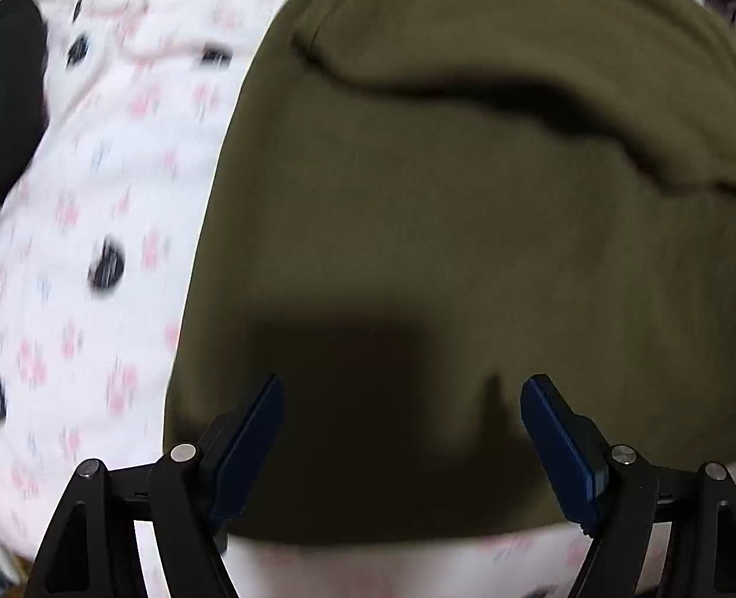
Question: Would point (261, 546) be farther from the viewpoint than point (147, 17)?
[A] No
[B] Yes
Answer: A

Question: Estimate how far from the lens point (394, 487) is.
[A] 0.140 m
[B] 0.090 m
Answer: A

Question: what is distance of point (395, 401) to the camera
[A] 0.144 m
[B] 0.268 m
[C] 0.501 m
Answer: A

Question: Say whether point (332, 72) is located less than 0.08 m from the camera that shot this.
[A] Yes
[B] No
Answer: B

Question: What is the depth value of point (429, 150)?
[A] 0.323 m
[B] 0.074 m
[C] 0.154 m
[D] 0.035 m
Answer: C

Question: What's the depth of point (455, 334) in this frame?
[A] 0.324 m
[B] 0.148 m
[C] 0.710 m
Answer: B

Question: How far would I have to move to get from point (332, 72) to point (261, 546) in a straight line?
[A] 0.232 m
[B] 0.482 m
Answer: A

